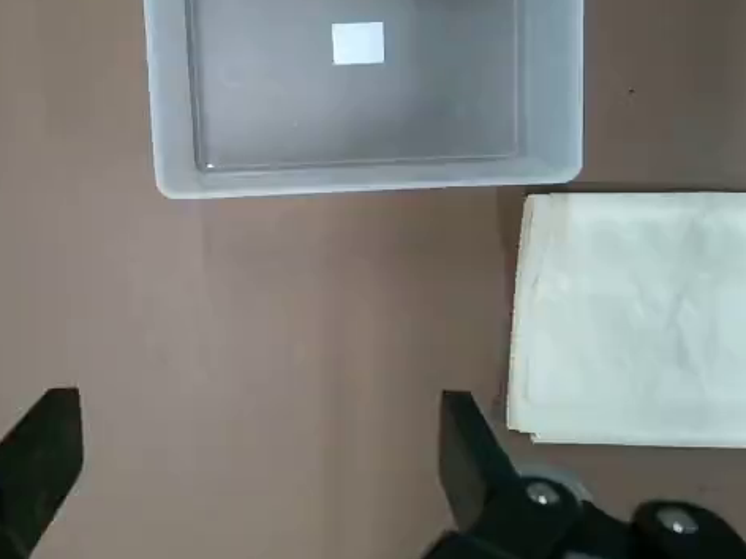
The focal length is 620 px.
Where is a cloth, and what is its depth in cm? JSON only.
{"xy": [658, 318], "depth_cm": 56.8}
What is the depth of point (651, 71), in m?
0.552
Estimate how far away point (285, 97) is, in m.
0.562
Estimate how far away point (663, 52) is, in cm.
54.9
